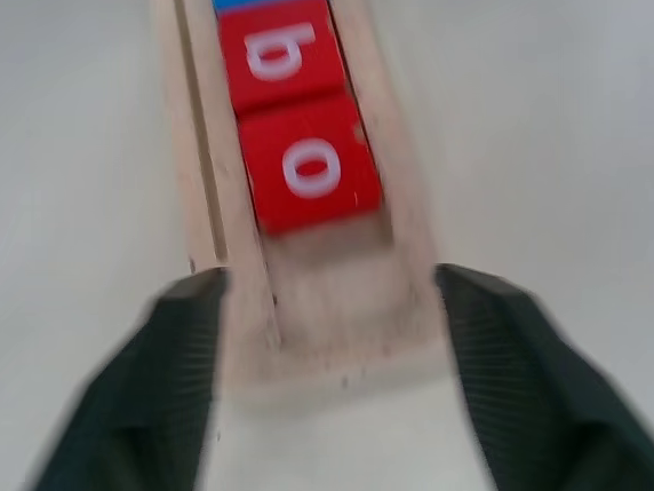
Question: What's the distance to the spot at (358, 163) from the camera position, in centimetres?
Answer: 11.3

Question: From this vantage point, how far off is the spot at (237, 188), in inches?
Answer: 4.7

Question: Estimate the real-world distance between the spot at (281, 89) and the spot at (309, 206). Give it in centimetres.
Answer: 3.2

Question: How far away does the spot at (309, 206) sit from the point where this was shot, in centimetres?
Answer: 11.1

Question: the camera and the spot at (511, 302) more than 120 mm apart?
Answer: No.

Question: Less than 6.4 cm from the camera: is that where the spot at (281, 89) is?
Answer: No.

